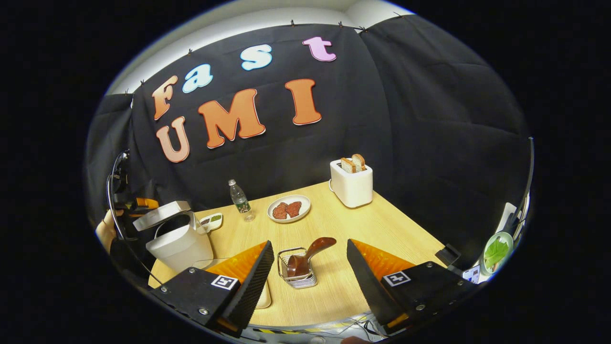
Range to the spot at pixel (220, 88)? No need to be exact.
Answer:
Estimated at 63 cm.
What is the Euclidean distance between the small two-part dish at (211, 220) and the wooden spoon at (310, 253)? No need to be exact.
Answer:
Looks like 68 cm.
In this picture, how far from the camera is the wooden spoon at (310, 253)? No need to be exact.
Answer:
Depth: 28 cm.
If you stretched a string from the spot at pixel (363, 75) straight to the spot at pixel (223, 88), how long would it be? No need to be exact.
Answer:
Around 84 cm, point to point.
